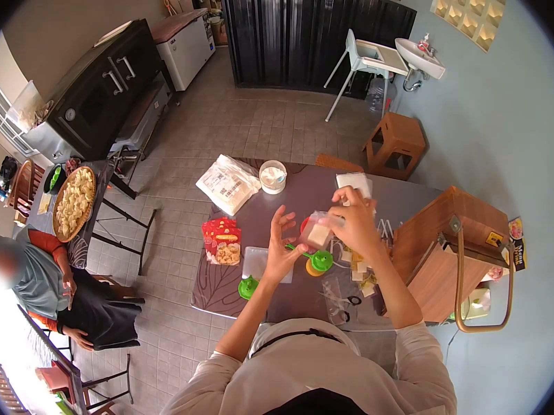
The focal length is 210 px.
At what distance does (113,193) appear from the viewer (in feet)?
5.101

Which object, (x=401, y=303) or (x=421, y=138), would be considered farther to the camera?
(x=421, y=138)

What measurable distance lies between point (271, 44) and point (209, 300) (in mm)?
2140

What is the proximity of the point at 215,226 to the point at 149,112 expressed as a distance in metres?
1.605

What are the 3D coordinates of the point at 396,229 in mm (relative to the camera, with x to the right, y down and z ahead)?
(446, 78, 703)

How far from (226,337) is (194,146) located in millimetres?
1791

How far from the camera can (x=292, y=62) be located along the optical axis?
1.818 metres

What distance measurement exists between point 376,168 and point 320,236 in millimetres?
1337

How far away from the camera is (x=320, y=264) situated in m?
0.566

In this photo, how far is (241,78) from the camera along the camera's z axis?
2014 mm

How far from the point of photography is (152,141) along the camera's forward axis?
5.734 feet

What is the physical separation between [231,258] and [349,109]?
1842 millimetres

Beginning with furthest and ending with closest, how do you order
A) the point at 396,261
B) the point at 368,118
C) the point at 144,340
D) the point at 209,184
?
the point at 368,118, the point at 144,340, the point at 209,184, the point at 396,261

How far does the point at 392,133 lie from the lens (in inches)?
46.70

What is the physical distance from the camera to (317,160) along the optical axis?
117.1 centimetres

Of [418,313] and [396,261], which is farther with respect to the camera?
[396,261]

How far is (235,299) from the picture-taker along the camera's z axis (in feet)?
2.067

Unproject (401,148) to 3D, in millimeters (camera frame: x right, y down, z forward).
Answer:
(860, -409, 1249)

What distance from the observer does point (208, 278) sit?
658mm

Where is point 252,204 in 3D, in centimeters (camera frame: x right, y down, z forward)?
(-9.2, -1.1, 79.3)

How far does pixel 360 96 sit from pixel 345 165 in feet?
3.838

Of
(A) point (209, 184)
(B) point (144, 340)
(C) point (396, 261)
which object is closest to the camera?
(C) point (396, 261)
